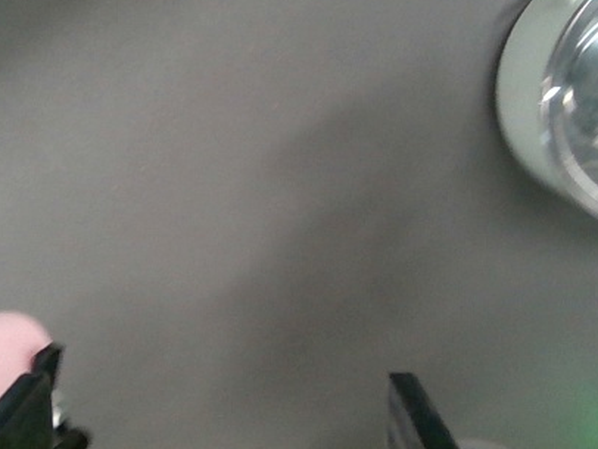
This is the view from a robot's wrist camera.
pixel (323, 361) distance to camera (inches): 28
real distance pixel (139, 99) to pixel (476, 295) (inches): 17
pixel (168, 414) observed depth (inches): 29
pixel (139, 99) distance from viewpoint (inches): 24
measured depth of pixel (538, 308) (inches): 27
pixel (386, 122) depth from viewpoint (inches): 24
